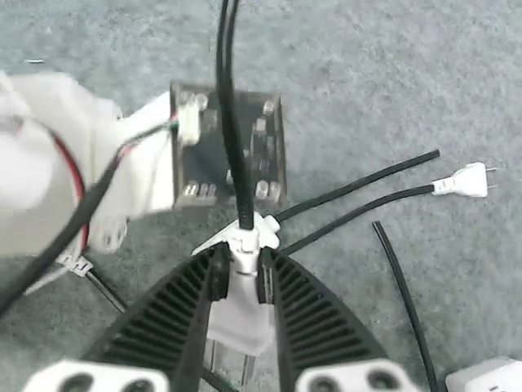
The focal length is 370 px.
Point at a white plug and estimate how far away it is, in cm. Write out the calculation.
Pixel: (468, 181)
Endpoints: (463, 167), (463, 195)
Size in the image = 195 − 167 = 28 px
Real size ≈ 2.0 cm
Depth = focal length × real size / size in the image = 370 × 2.0 / 28 = 26.4 cm
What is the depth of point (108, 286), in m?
0.230
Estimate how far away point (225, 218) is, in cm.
24.5
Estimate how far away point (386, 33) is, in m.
0.284
